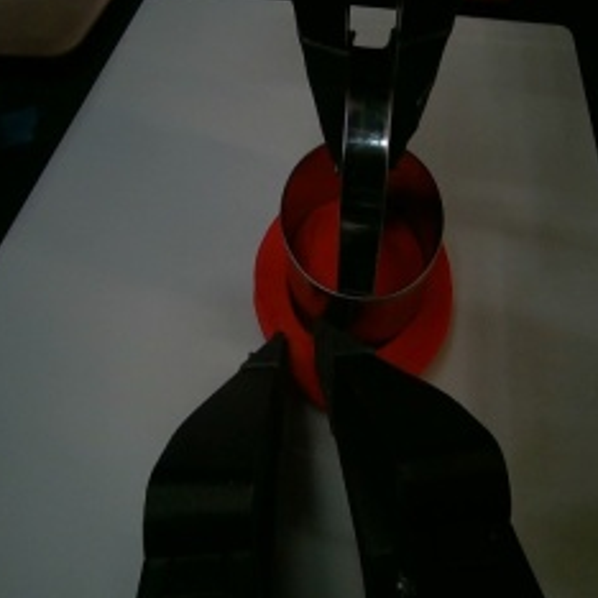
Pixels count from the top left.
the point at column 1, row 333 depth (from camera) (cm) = 16.2
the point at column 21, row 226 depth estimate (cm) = 18.5
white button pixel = not in frame
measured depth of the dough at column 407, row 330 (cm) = 13.8
